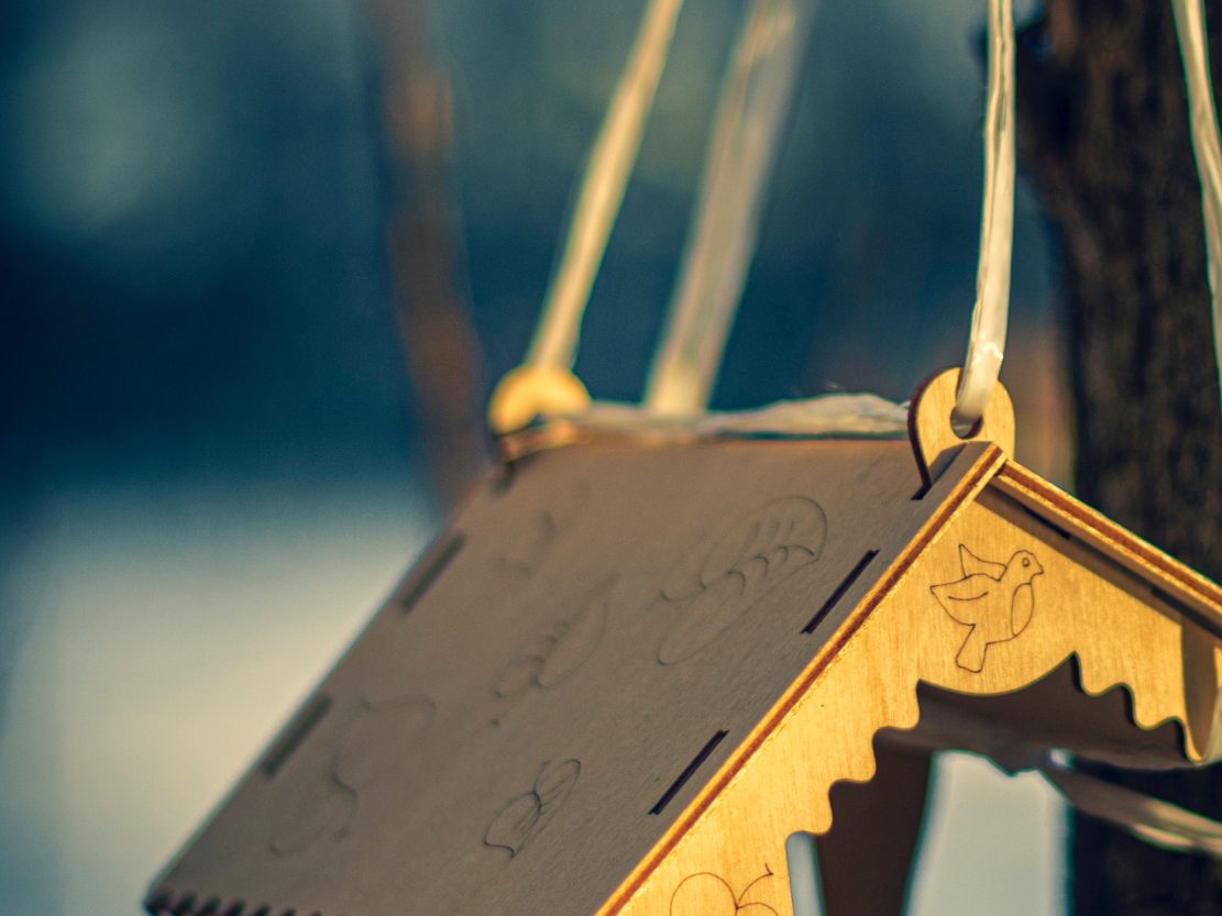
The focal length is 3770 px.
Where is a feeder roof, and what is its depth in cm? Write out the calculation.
Position in the image: (609, 684)
Endpoints: (158, 886), (1093, 515)
Size in pixels = √((1093 - 158)² + (886 - 515)²) = 1006 px
Physical size ≈ 19.5 cm
Distance = focal length · physical size / size in pixels = 3770 · 19.5 / 1006 = 73.1 cm
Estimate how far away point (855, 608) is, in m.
0.671
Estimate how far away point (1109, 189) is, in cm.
86.8
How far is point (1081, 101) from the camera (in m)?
0.873
